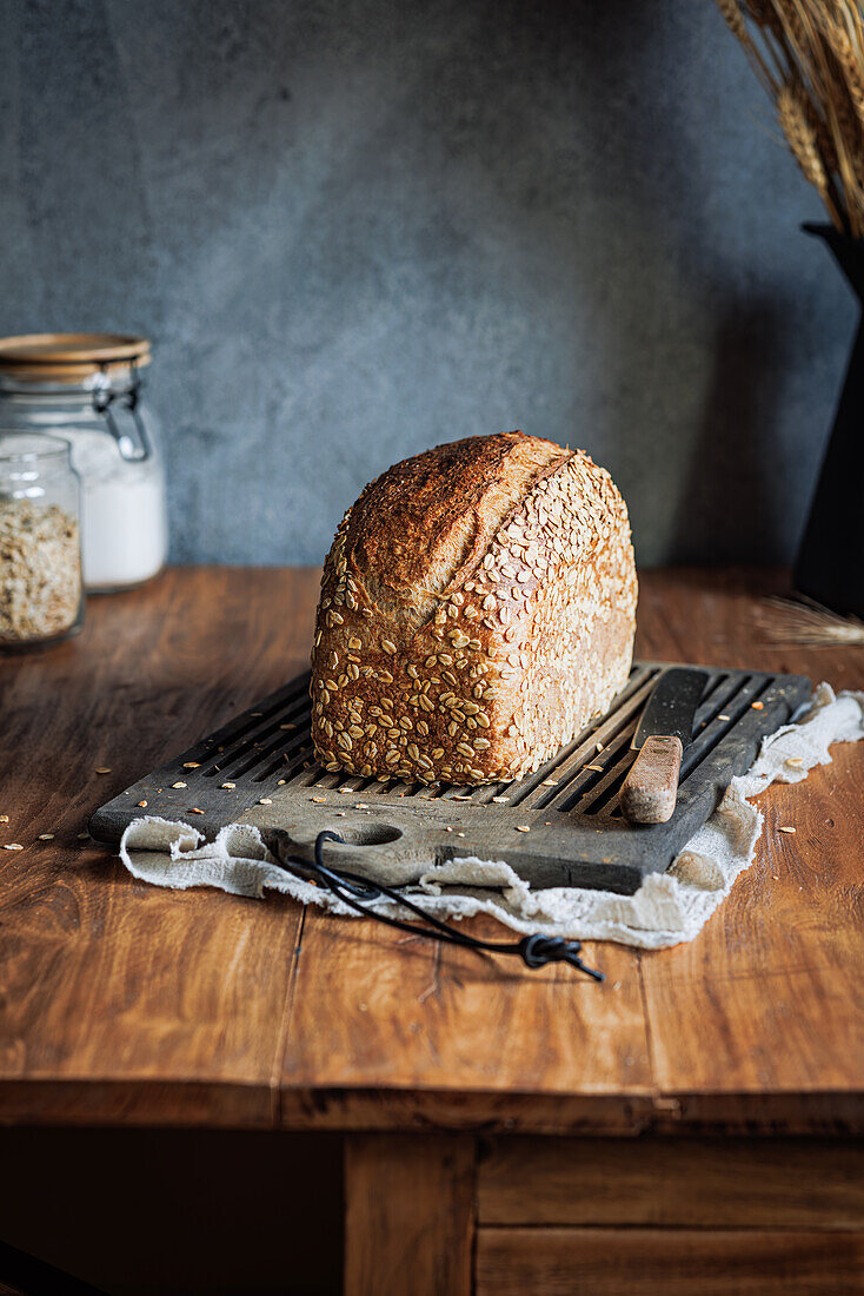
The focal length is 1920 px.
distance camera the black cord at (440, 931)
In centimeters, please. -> approximately 88.5cm
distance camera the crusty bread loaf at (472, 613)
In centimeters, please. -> approximately 96.3cm
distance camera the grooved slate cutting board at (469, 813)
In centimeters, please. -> approximately 95.1cm
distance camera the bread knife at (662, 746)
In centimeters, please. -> approximately 98.5cm
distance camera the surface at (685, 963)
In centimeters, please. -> approximately 86.0cm
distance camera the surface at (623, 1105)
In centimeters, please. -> approximately 78.2cm
